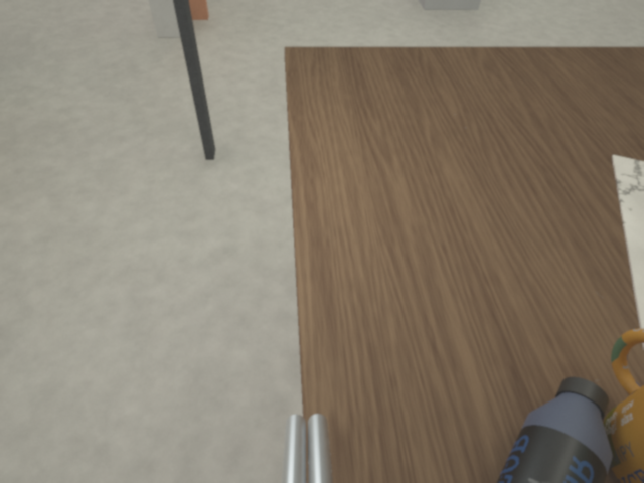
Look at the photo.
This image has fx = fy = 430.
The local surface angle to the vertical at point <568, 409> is 52°.
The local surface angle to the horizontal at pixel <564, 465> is 7°.
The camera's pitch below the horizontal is 48°.
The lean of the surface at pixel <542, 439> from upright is 49°.
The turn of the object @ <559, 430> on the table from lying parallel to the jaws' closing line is 50°.
